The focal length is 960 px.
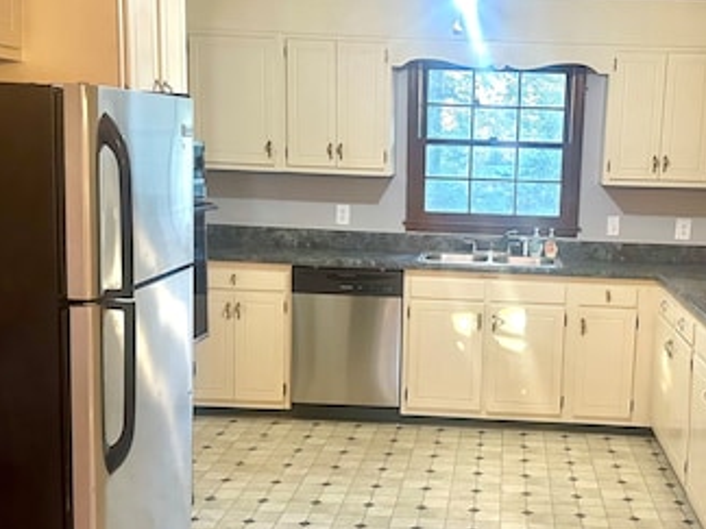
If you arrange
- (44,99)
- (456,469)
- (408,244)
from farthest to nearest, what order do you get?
(408,244) → (456,469) → (44,99)

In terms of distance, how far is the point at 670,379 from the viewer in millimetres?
4430

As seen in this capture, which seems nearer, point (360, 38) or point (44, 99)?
point (44, 99)

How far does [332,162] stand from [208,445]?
1.66 metres

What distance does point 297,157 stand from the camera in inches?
212

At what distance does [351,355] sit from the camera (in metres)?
5.24

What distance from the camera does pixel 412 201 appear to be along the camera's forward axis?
5669 mm

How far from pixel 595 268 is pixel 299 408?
5.90 feet

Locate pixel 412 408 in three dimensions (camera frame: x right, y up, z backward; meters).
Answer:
(0.33, -0.79, -5.24)

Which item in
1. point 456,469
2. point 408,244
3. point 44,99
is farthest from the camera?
point 408,244

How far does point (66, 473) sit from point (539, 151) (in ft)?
12.6

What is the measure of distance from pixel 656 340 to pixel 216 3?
2954 millimetres

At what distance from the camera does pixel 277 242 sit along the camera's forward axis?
5.76 m

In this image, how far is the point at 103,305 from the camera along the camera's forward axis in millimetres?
2332

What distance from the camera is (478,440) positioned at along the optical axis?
5.04 m

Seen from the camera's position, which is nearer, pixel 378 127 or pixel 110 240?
pixel 110 240

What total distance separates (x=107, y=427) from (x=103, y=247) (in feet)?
1.43

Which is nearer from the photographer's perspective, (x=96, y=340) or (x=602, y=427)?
(x=96, y=340)

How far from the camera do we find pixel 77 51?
129 inches

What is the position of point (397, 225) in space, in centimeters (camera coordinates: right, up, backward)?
(27, 23, -568)

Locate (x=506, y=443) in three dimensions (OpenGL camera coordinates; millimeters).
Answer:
(812, -945, -4994)

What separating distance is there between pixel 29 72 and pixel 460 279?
249 centimetres

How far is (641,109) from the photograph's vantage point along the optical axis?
5164 millimetres
